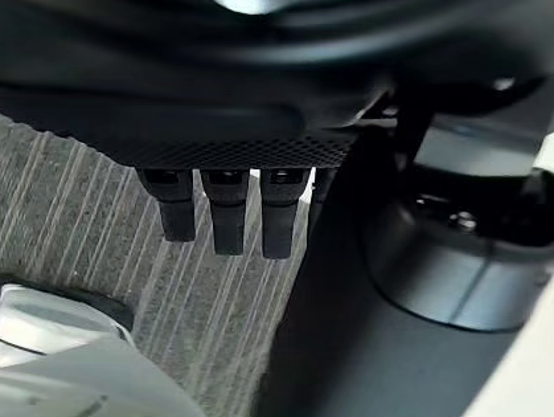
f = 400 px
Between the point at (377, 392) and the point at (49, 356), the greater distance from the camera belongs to the point at (49, 356).
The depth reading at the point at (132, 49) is 5.1cm.
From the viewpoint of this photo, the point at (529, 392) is 35.5cm away.
